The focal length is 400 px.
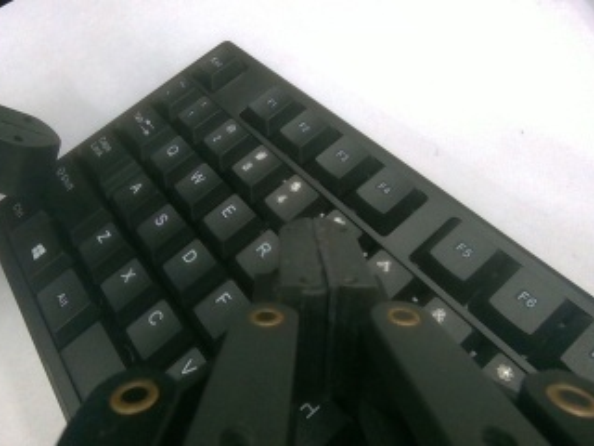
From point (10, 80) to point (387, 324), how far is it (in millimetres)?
254

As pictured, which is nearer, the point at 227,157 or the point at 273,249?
the point at 273,249

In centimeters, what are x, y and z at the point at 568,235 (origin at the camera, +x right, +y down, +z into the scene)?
(8.8, 0.4, 13.4)

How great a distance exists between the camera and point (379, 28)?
19.8 cm

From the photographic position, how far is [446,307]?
0.344 ft

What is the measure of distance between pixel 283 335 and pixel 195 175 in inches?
3.48

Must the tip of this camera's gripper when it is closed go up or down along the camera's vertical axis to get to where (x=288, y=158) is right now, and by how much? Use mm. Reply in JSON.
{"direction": "up", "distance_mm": 31}

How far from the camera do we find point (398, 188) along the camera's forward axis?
124 mm

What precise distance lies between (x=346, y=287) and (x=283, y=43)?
16.4 cm

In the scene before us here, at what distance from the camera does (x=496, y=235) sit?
11.3 centimetres

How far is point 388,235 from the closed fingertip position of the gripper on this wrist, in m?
0.026

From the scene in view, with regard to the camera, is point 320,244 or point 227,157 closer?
point 320,244

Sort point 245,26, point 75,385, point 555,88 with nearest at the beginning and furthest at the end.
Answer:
point 75,385, point 555,88, point 245,26

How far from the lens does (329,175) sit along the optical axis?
0.429 feet

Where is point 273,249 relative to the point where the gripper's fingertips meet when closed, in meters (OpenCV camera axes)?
(-0.010, -0.001, 0.008)

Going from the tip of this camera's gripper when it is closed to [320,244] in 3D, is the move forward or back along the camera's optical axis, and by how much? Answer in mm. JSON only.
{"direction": "back", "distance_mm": 23}

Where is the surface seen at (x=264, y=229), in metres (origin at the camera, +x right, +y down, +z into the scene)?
(-0.010, 0.002, 0.127)

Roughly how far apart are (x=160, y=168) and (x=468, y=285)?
0.107m

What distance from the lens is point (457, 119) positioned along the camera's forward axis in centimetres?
16.4

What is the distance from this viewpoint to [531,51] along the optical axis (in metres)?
0.177

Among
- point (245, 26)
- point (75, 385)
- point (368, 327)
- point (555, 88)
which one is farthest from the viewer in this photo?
point (245, 26)

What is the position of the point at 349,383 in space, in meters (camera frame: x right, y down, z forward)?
(0.010, 0.032, 0.080)

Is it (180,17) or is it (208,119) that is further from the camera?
(180,17)

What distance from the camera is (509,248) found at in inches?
4.37

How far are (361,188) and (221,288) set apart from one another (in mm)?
52

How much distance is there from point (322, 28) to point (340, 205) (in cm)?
12.1

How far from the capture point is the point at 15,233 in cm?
14.2
